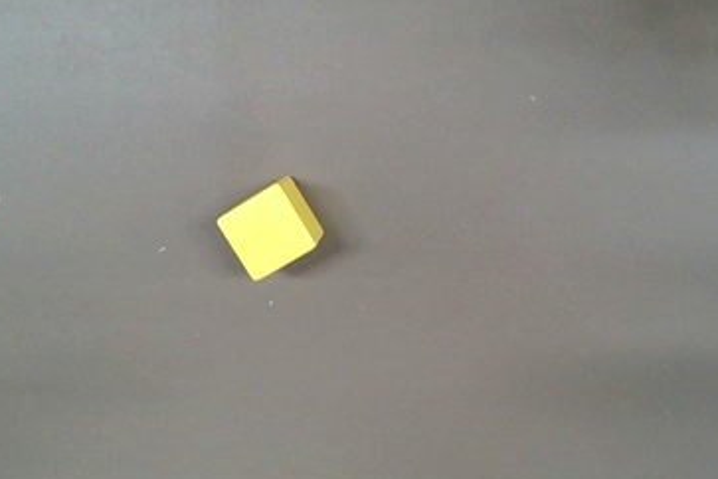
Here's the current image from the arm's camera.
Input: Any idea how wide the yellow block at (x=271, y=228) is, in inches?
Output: 2.1
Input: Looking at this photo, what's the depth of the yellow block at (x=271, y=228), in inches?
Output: 19.6
